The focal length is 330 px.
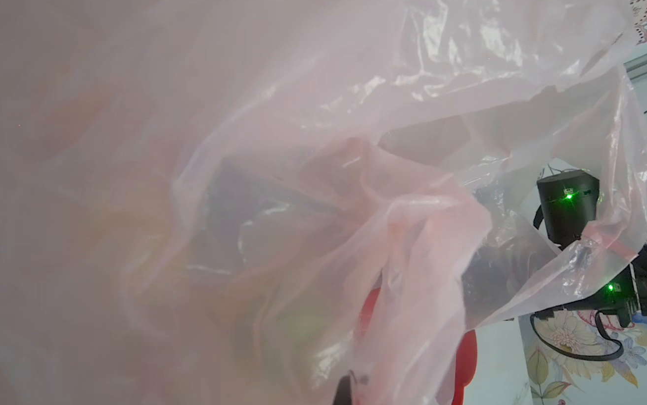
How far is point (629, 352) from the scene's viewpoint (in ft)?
1.920

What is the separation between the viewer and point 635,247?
0.243 metres

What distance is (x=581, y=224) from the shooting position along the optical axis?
0.257 meters

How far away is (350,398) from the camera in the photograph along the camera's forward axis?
0.085 meters

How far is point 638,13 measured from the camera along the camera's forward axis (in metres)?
0.572

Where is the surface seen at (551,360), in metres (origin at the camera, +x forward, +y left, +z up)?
(0.681, -0.507, -0.330)

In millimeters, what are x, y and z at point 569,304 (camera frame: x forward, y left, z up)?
(282, -228, -88)

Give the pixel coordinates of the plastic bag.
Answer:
[248, 125]

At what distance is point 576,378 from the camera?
0.641 meters

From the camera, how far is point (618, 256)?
246mm

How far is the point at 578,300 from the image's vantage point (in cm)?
27.3
